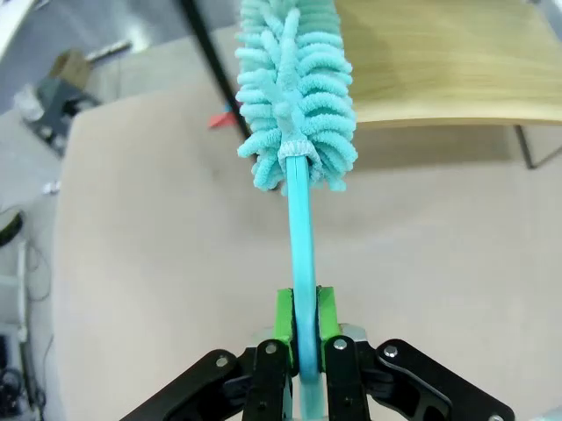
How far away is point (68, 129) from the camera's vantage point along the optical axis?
136.4cm

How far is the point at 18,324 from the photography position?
129.9cm

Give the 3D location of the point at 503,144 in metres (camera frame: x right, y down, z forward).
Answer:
(0.336, -0.110, 0.400)

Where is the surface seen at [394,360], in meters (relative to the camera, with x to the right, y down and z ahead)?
(0.036, 0.046, 0.092)

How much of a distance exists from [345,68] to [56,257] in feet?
1.789

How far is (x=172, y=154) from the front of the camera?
46.1 centimetres

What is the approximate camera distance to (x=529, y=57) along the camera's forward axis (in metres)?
0.255

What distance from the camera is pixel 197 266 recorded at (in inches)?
16.44

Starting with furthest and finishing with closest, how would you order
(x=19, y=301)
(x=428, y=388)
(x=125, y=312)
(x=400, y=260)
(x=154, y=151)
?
(x=19, y=301)
(x=154, y=151)
(x=125, y=312)
(x=400, y=260)
(x=428, y=388)

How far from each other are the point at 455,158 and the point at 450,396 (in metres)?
0.411

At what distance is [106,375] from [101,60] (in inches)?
84.93

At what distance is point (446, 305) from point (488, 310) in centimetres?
6.7

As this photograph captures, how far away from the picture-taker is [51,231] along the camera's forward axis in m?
1.465

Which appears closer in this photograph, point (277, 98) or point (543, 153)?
point (277, 98)

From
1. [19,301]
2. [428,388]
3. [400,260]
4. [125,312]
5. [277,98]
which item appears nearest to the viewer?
[428,388]

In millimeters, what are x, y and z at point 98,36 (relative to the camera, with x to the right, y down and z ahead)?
(-1355, -1312, 1778)

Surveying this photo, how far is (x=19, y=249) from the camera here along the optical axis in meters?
1.448

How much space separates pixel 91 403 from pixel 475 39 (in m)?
0.733

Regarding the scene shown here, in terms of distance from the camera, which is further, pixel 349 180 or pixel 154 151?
pixel 154 151

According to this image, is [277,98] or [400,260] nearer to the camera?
[277,98]

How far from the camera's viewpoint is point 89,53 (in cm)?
181.4

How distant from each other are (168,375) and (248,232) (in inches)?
9.23

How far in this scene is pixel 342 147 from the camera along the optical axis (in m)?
0.139
